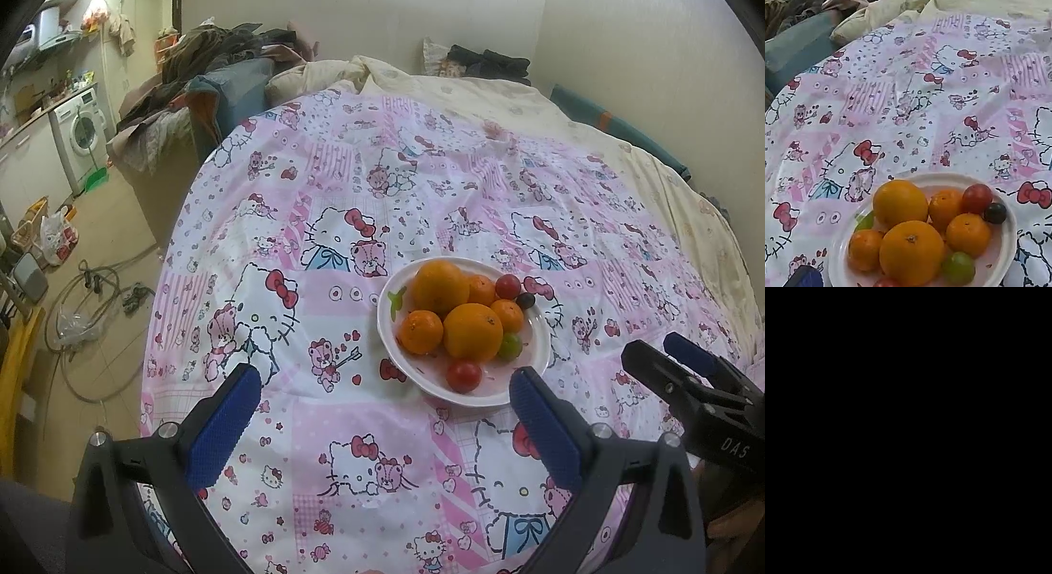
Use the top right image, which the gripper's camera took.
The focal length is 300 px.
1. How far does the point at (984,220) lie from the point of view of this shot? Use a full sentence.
The distance from the camera to the point at (984,220) comes out to 27.9 centimetres.
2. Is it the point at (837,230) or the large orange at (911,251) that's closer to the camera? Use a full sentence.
Of the large orange at (911,251) and the point at (837,230), the one nearer the lens is the large orange at (911,251).
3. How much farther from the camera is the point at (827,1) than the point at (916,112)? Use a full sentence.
Measured from the camera, the point at (827,1) sits behind the point at (916,112) by 41.1 centimetres.
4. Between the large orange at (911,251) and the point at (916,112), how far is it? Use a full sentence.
The straight-line distance between the point at (916,112) and the large orange at (911,251) is 31.6 centimetres.
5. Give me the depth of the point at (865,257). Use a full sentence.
The distance between the lens and the point at (865,257) is 28.0 centimetres.
